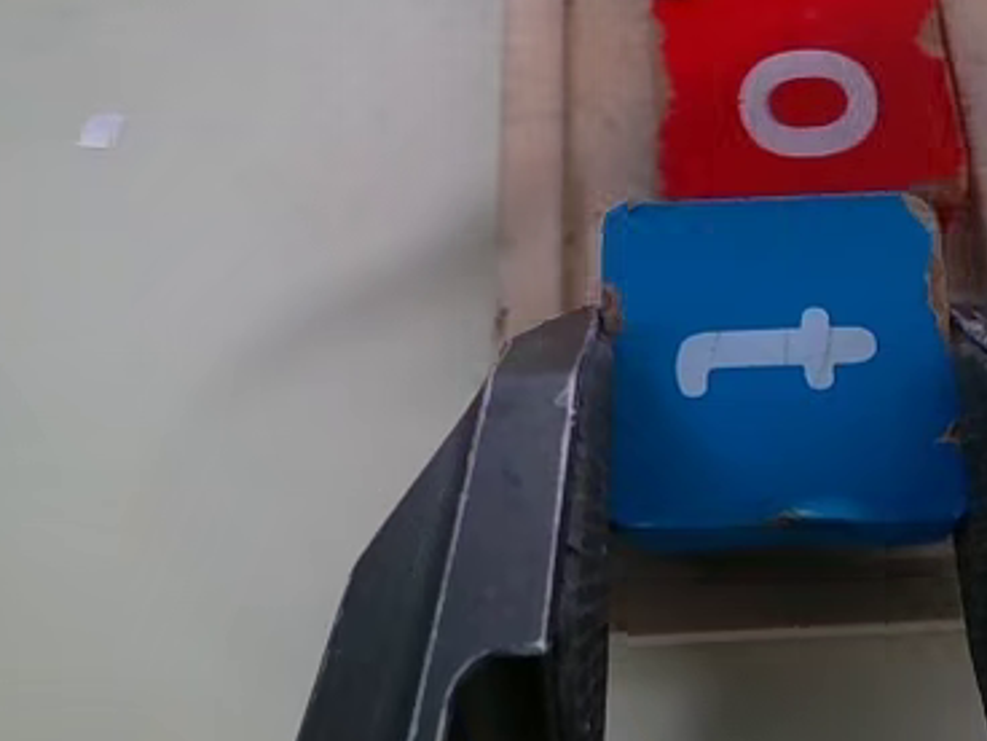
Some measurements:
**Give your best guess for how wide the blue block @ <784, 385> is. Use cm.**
2.8cm

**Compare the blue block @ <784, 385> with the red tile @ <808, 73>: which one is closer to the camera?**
the blue block

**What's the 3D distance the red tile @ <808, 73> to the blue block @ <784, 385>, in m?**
0.039m

